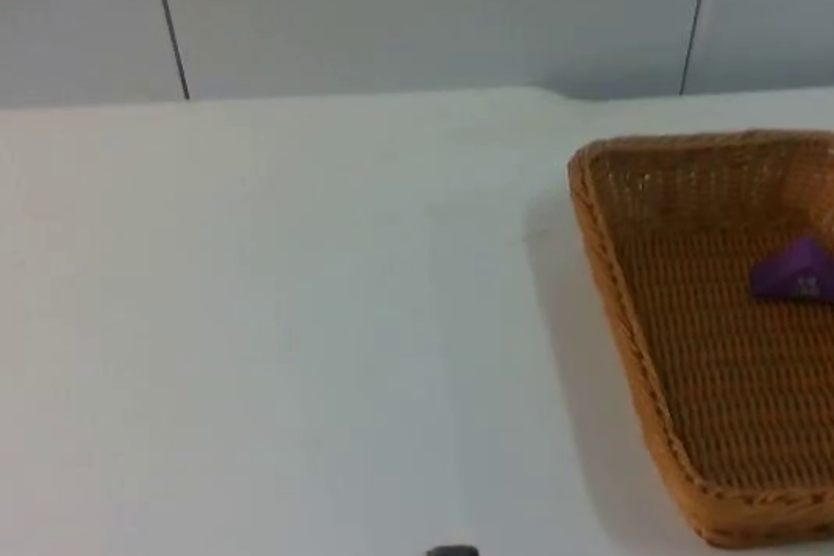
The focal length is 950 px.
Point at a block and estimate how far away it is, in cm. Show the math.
Position in the image: (800, 272)
Edges: (801, 301), (807, 237)
Apparent size = √((807 − 801)² + (301 − 237)²) = 64 px
Actual size ≈ 4.0 cm
Depth = focal length × actual size / apparent size = 950 × 4.0 / 64 = 59.4 cm
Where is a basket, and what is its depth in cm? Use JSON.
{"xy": [625, 311], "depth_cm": 51.8}
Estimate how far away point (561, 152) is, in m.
0.73
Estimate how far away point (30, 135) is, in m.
0.72
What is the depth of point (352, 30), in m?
0.75
